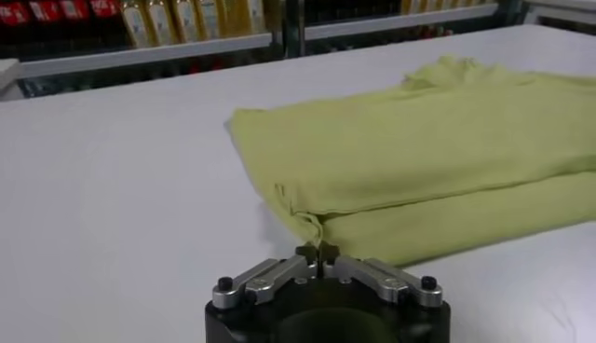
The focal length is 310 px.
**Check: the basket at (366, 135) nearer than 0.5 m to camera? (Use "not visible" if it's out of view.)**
not visible

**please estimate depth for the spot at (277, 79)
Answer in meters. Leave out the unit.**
0.503

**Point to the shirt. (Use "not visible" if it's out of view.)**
(419, 158)

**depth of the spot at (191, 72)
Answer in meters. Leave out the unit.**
1.078

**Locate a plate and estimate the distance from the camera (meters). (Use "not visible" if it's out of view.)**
not visible

